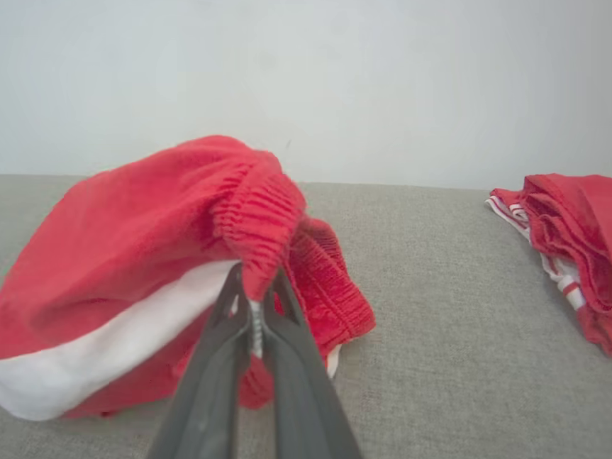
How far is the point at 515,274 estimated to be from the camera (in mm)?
248

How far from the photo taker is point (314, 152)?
21.79 inches

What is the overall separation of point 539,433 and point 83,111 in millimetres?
710

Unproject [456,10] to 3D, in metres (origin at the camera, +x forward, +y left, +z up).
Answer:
(0.451, -0.180, 0.262)

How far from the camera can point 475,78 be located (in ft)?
1.58

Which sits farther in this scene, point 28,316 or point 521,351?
point 521,351

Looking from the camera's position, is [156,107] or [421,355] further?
[156,107]

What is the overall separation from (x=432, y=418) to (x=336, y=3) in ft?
1.58

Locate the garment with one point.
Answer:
(133,244)

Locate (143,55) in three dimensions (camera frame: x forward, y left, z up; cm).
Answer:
(52.0, 24.6, 26.4)

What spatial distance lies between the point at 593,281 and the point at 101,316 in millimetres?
253

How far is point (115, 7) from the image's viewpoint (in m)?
0.49

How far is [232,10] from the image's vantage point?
1.576 feet

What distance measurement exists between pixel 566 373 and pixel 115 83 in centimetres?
65.2

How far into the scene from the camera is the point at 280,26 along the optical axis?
1.584 ft

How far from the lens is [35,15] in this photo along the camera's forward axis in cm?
51.2

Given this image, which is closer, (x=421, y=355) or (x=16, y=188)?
(x=421, y=355)

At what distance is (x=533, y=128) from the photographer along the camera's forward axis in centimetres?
49.8
